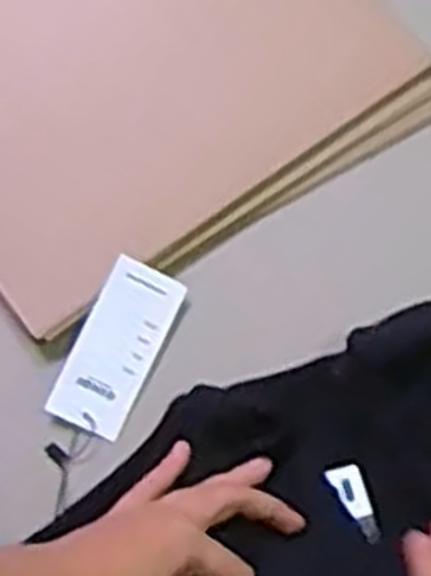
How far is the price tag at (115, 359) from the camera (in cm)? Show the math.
Edges: (156, 269), (75, 428)
Real size ≈ 9.1 cm
Size in the image = √((156 - 75)² + (428 - 269)²) = 178 px
Focal length ≈ 1100 px
Depth = focal length · real size / size in the image = 1100 · 9.1 / 178 = 56.2 cm
